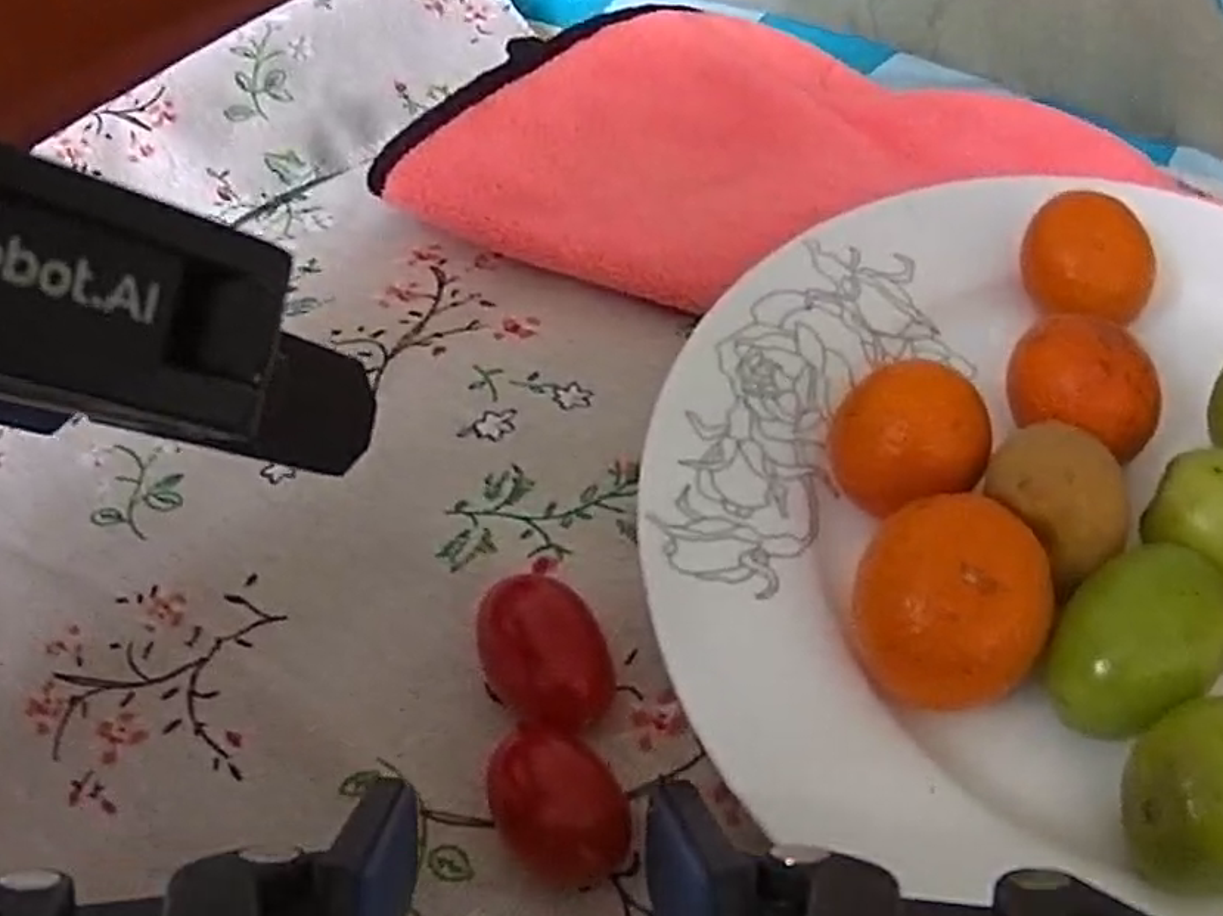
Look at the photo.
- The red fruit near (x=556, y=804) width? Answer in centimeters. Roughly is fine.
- 3 cm.
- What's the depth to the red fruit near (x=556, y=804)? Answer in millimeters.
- 162 mm.
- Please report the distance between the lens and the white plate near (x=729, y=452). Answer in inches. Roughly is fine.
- 8 in.
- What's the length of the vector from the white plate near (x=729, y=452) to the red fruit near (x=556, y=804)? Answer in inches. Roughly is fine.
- 3 in.
